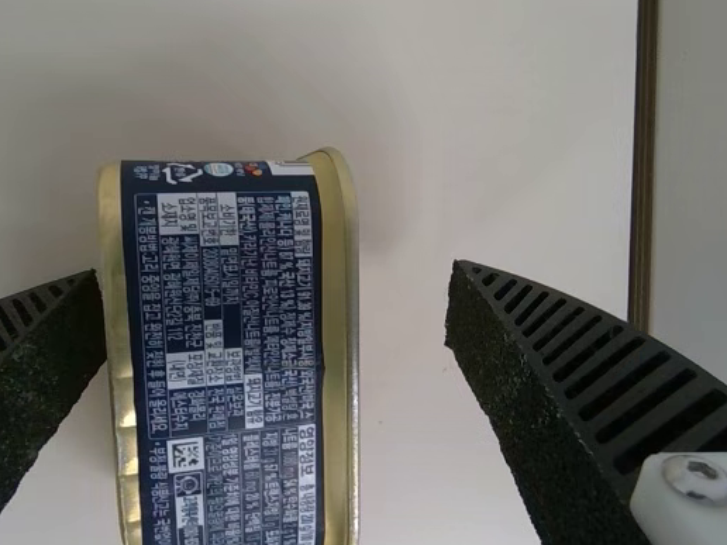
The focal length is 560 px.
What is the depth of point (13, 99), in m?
0.138
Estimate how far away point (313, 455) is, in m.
0.120
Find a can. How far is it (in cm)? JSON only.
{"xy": [231, 257], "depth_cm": 10.9}
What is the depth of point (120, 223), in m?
0.104
